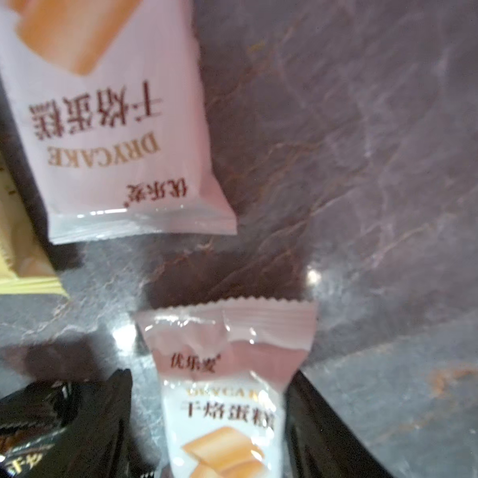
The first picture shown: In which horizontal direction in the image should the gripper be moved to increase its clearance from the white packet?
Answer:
right
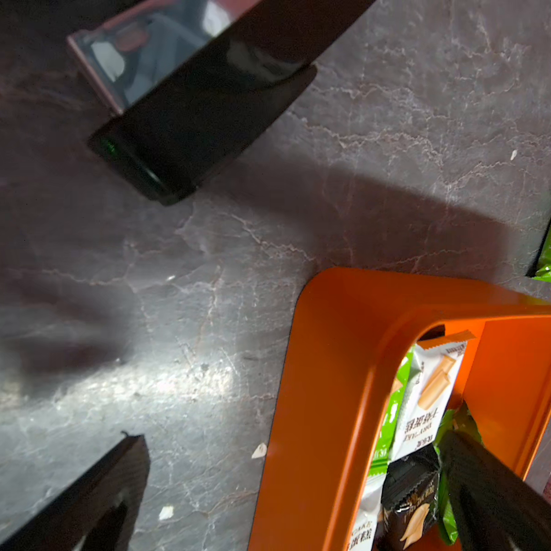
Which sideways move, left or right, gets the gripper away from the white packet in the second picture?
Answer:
left
